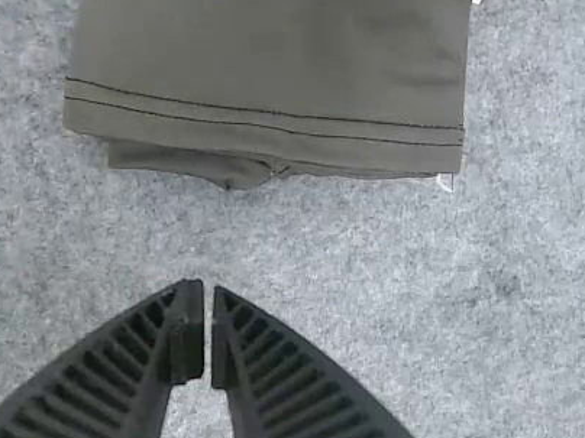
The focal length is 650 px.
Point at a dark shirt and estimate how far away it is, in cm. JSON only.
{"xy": [278, 6], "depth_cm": 25.4}
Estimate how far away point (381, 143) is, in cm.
25.5
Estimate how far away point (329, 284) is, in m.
0.298
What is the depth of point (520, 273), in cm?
31.8
